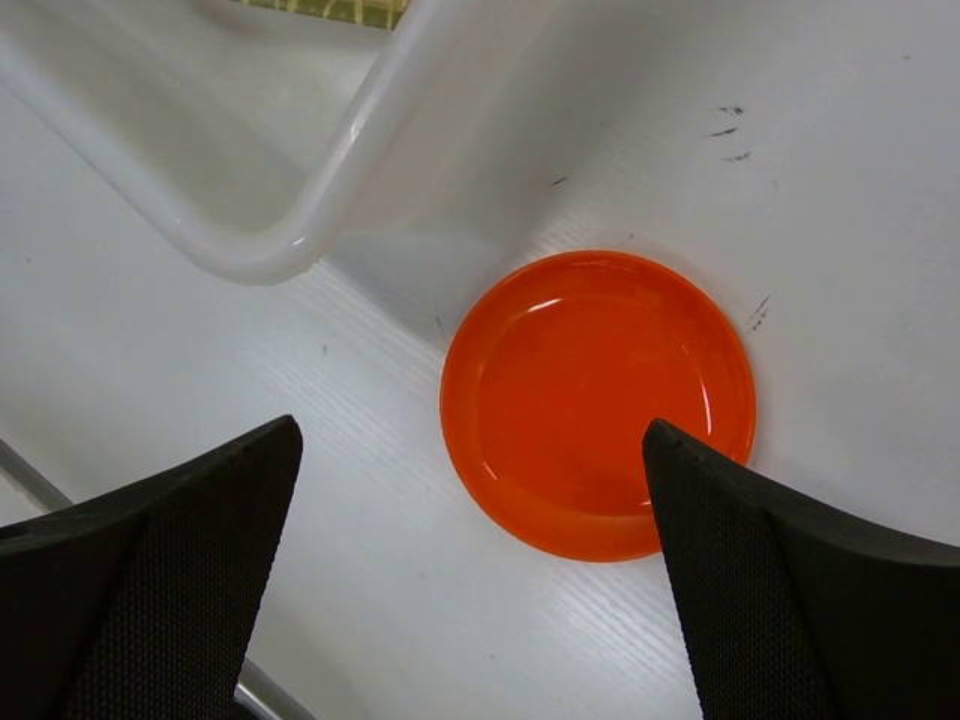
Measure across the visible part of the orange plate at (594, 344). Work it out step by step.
Real size ≈ 15.0 cm
Opposite edges: (485, 510), (699, 292)
Size in pixels = √((699 − 485)² + (510 − 292)²) = 305 px
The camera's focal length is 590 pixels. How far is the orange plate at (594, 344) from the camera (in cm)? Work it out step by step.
Depth = focal length × real size ÷ size in pixels = 590 × 15.0 ÷ 305 = 29.0 cm
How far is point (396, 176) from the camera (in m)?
0.32
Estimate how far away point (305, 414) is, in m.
0.34
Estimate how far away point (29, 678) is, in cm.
6.6
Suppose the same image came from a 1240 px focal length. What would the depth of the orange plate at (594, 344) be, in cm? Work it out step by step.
Depth = focal length × real size ÷ size in pixels = 1240 × 15.0 ÷ 305 = 61.0 cm
